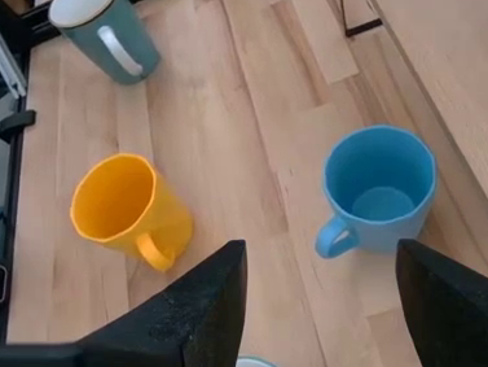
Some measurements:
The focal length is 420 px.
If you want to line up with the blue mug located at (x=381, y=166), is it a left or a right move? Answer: Right, as far as I can tell.
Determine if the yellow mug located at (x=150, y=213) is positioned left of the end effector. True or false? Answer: true
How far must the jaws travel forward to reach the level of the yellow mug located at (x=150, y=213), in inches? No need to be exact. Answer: Around 10 inches forward.
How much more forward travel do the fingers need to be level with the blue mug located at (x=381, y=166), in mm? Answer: The blue mug located at (x=381, y=166) is 272 millimetres ahead.
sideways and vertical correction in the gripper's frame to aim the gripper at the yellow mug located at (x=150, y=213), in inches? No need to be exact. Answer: The sideways and vertical offset from the gripper's axis to the yellow mug located at (x=150, y=213) is 5 inches left and 4 inches down.
